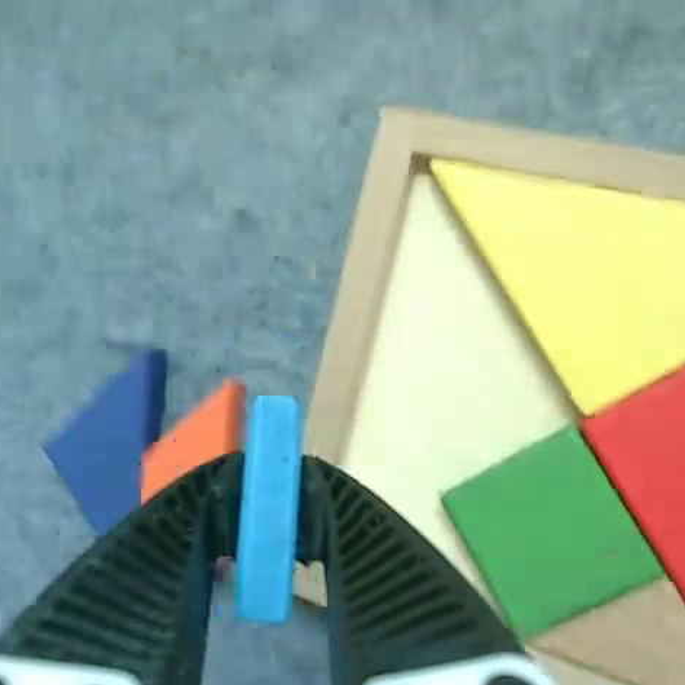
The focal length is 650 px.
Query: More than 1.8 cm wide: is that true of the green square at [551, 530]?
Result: Yes
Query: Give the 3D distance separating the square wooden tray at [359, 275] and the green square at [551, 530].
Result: 7.5 cm or so.
